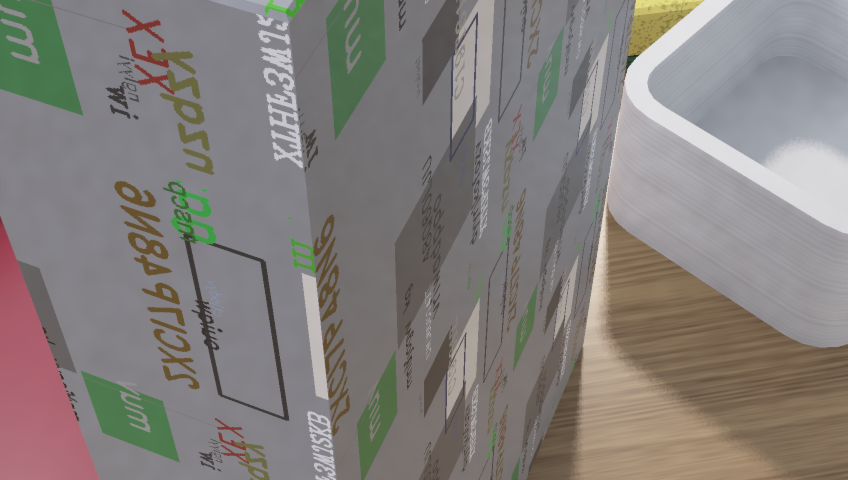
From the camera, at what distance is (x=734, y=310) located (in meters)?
0.508

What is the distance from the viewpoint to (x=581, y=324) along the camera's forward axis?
0.476 metres

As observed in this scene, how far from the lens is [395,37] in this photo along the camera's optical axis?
0.612 feet

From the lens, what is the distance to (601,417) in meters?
0.480

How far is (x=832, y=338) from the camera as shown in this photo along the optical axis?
1.620 feet

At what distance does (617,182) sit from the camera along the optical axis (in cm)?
52.2

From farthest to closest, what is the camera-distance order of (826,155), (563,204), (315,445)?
(826,155)
(563,204)
(315,445)

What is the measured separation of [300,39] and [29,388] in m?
0.360

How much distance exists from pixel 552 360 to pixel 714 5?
6.56 inches

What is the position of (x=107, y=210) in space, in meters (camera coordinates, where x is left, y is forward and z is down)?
(0.044, 0.194, -0.004)

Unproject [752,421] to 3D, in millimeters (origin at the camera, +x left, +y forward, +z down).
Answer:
(-114, 479, 63)

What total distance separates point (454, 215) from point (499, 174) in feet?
0.094

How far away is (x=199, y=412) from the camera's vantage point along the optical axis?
0.756 feet

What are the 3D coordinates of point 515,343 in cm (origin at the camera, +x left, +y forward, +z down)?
(-2.4, 35.7, 2.7)

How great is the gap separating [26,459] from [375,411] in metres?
0.263

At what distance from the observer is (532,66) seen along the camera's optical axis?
0.899 feet

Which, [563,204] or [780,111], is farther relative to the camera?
[780,111]

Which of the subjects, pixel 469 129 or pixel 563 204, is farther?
pixel 563 204

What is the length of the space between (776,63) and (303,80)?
46.0 centimetres

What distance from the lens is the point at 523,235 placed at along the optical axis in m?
0.321

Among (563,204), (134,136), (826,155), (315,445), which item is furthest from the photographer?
(826,155)

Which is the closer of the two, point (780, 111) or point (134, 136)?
point (134, 136)

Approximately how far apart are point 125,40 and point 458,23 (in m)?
0.065
